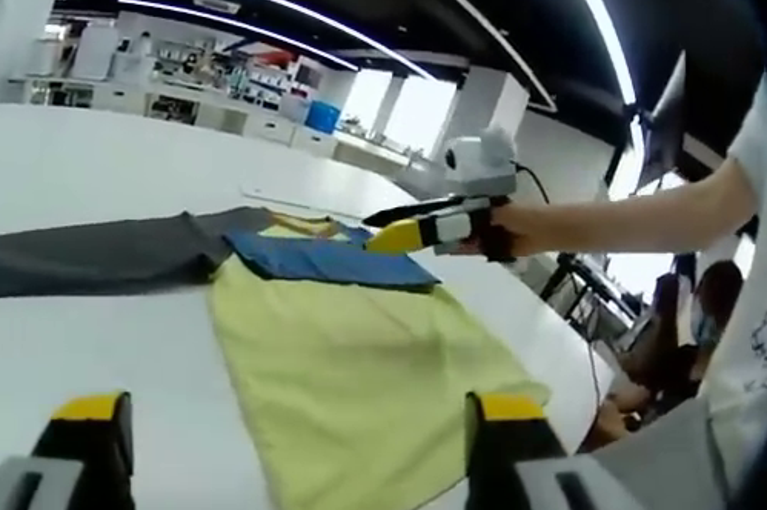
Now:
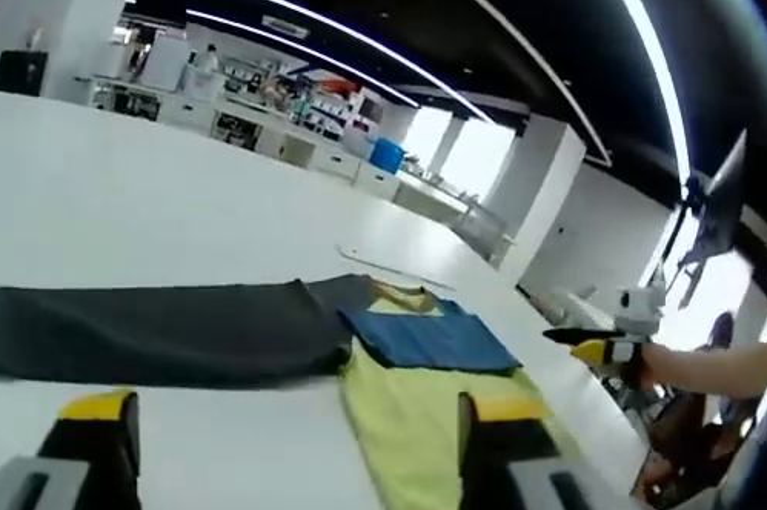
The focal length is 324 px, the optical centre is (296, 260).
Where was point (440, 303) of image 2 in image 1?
[347, 230]
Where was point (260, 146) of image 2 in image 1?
[199, 123]
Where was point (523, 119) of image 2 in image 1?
[462, 72]
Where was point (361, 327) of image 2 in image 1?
[243, 246]
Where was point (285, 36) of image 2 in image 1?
[217, 13]
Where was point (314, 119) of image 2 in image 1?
[253, 92]
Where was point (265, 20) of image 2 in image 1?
[196, 0]
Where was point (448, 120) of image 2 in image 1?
[388, 80]
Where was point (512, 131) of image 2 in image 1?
[453, 85]
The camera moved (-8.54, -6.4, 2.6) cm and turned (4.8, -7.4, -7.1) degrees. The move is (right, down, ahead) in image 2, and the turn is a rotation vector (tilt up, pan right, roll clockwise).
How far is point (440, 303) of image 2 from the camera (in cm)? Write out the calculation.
Match in image 1: (347, 230)
Lens distortion: too large to triangulate
Depth ~ 51.2 cm
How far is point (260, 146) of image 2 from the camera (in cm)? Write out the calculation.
Match in image 1: (199, 123)
Lens distortion: too large to triangulate
Depth ~ 479.9 cm
